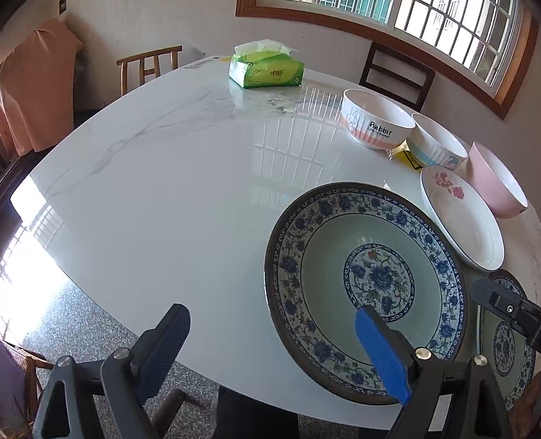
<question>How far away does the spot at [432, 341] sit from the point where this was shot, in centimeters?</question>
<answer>approx. 13.0 cm</answer>
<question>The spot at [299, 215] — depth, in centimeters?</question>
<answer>approx. 18.1 cm</answer>
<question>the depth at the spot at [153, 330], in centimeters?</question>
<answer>approx. 7.7 cm</answer>
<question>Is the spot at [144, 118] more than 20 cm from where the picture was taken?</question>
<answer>yep</answer>
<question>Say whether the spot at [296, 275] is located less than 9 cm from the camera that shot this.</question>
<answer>nope</answer>
